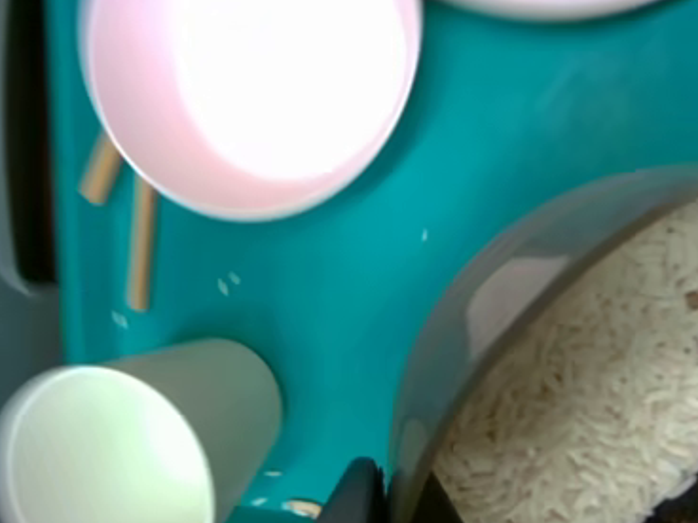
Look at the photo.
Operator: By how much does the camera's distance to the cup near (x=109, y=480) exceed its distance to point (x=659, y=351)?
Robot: approx. 9.1cm
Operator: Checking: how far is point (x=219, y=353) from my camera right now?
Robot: approx. 24.8cm
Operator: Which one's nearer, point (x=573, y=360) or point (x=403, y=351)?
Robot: point (x=573, y=360)
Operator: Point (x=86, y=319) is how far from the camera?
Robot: approx. 28.2cm
